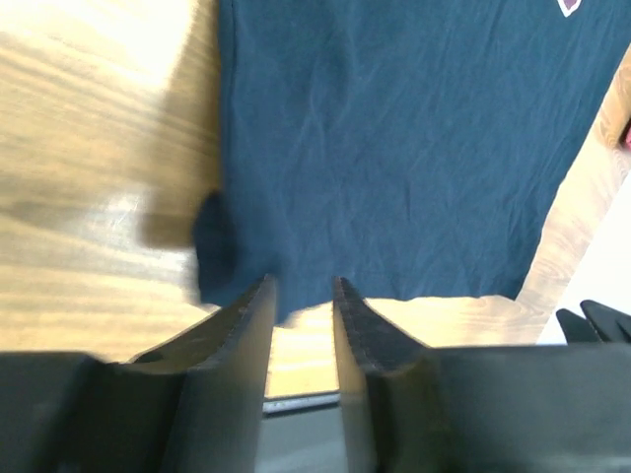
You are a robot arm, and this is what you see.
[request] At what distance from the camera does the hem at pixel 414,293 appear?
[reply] 0.372 m
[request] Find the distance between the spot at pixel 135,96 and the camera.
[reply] 0.162 m
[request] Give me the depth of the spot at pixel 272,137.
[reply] 0.209 m
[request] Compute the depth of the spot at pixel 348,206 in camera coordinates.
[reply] 0.268 m
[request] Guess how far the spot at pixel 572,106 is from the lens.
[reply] 0.434 m
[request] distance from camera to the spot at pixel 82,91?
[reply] 0.150 m
